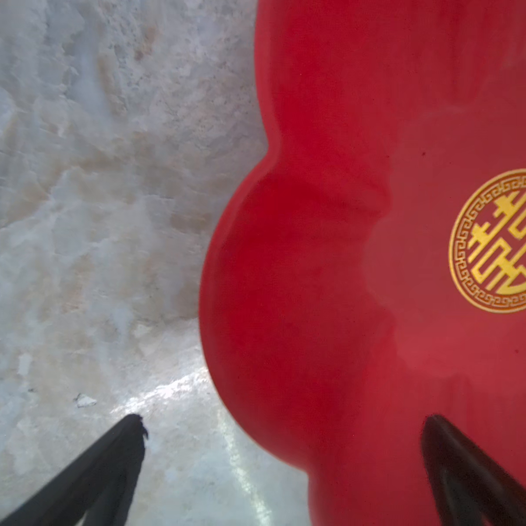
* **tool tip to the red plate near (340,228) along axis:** 5.2cm.
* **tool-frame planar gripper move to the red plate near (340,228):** 2.0cm to the right, 4.6cm up.
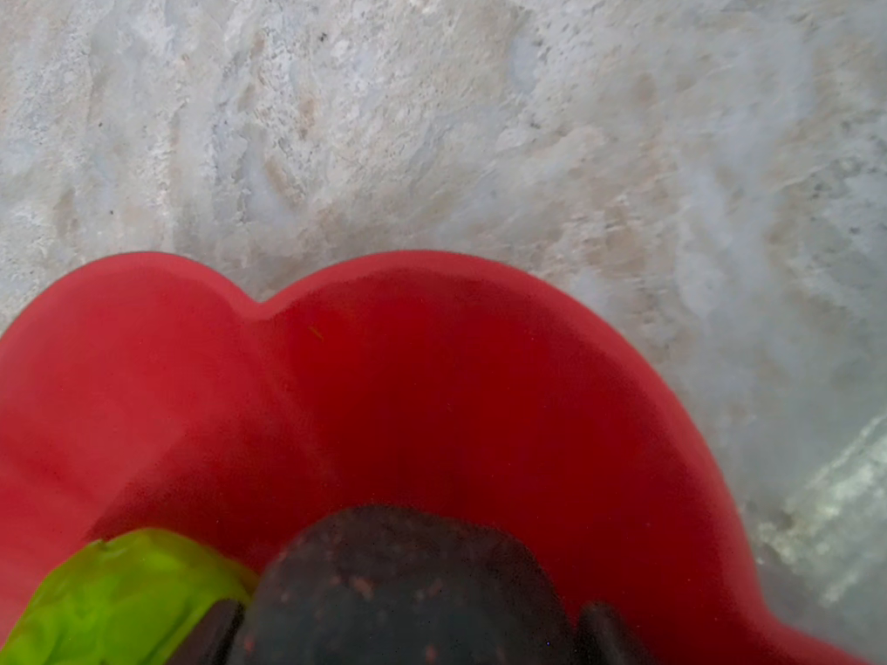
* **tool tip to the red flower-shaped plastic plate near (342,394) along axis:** 3.5cm.
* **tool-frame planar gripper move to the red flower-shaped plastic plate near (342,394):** 1.7cm to the left, 1.9cm up.
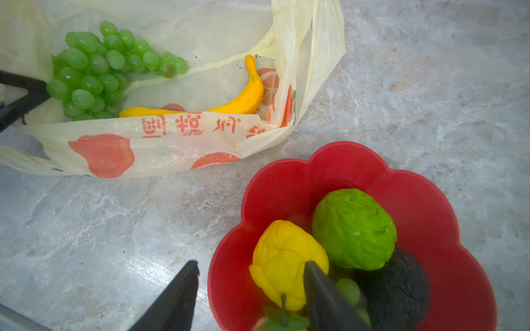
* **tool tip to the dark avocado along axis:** 4.3cm.
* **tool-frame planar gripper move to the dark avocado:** 13.2cm to the right, 7.8cm down.
